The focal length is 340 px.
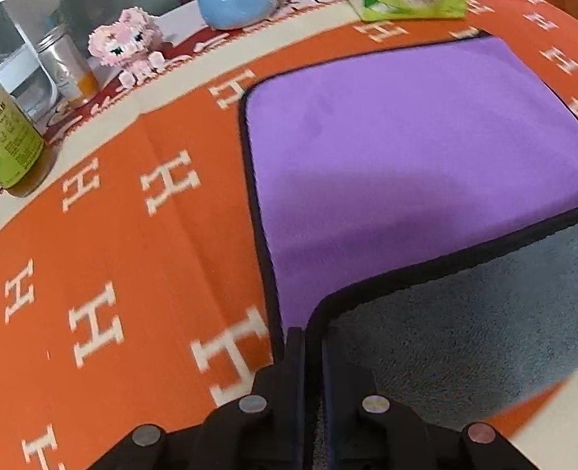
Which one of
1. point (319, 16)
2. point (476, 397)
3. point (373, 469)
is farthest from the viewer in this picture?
point (319, 16)

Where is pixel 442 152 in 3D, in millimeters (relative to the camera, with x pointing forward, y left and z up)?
(211, -103, 57)

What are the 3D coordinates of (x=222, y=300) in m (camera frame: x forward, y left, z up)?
(0.192, 0.039, -0.038)

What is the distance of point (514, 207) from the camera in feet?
0.60

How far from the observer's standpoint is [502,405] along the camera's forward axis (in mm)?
121

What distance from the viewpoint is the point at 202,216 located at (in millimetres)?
226

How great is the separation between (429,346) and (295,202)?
12.1 cm

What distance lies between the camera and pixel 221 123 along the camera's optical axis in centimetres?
27.5

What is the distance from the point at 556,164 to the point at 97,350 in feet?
1.14

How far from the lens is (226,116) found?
0.28m

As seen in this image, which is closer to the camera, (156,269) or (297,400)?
(297,400)

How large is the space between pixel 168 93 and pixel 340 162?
0.21 m

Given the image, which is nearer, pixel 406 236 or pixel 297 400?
pixel 297 400

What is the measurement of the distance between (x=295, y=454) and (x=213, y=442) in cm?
1.8

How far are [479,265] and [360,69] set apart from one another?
21.1cm

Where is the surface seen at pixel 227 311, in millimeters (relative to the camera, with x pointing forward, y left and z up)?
(188, 35, -43)

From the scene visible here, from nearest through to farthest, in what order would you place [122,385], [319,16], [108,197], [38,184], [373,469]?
[373,469] < [122,385] < [108,197] < [38,184] < [319,16]

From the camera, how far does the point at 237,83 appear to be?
0.993 feet

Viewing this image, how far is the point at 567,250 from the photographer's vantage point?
13.3 cm

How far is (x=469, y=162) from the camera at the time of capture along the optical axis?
0.669 ft

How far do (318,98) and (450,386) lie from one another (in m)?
0.23

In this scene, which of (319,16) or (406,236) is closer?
(406,236)

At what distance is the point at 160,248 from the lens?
8.66 inches
